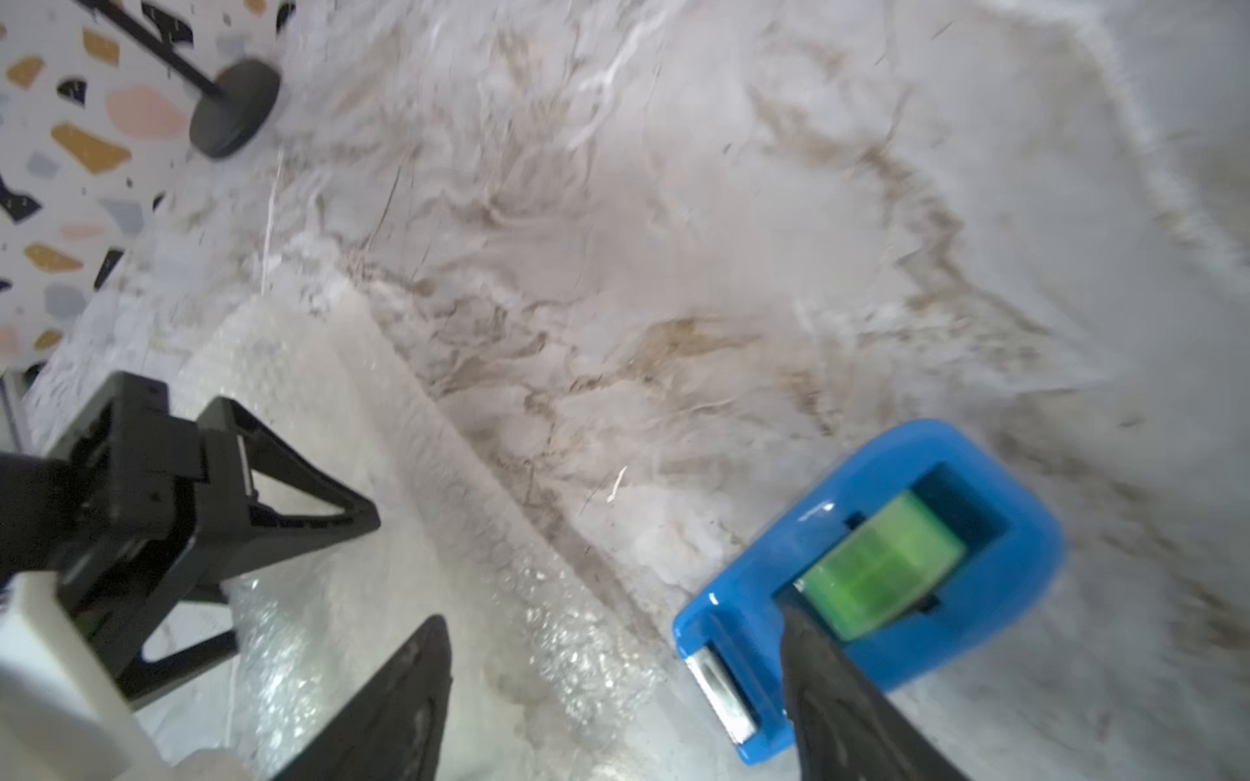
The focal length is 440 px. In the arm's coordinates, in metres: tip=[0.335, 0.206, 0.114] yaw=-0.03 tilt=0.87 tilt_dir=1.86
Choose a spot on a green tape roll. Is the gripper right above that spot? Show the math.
Green tape roll: at (878, 561)
Spot straight below the gripper: (687, 607)
Gap right in the picture ≈ 0.059 m
Gap up in the picture ≈ 0.015 m
Picture right, in the arm's axes = (cos(yaw), sin(yaw)) = (cos(-0.03), sin(-0.03)) = (1.000, -0.030)
Picture up, in the arm's axes = (-sin(yaw), cos(yaw)) = (0.030, 1.000)
Move = gap right × picture right + gap up × picture up = 0.059 × (1.000, -0.030) + 0.015 × (0.030, 1.000) = (0.059, 0.013) m
Target = tip + move = (0.335, 0.206) + (0.059, 0.013) = (0.394, 0.219) m
Distance to move = √(0.059² + 0.013²) = 0.060 m
Lined up (within 0.02 m)? 0.060 ≥ 0.02, so no
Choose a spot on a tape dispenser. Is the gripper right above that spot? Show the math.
Tape dispenser: at (961, 467)
Spot straight below the gripper: (687, 607)
Gap right in the picture ≈ 0.086 m
Gap up in the picture ≈ 0.039 m
Picture right, in the arm's axes = (cos(yaw), sin(yaw)) = (cos(-0.03), sin(-0.03)) = (1.000, -0.030)
Picture up, in the arm's axes = (-sin(yaw), cos(yaw)) = (0.030, 1.000)
Move = gap right × picture right + gap up × picture up = 0.086 × (1.000, -0.030) + 0.039 × (0.030, 1.000) = (0.087, 0.036) m
Target = tip + move = (0.335, 0.206) + (0.087, 0.036) = (0.422, 0.242) m
Distance to move = √(0.087² + 0.036²) = 0.094 m
Lined up (within 0.02 m)? 0.094 ≥ 0.02, so no
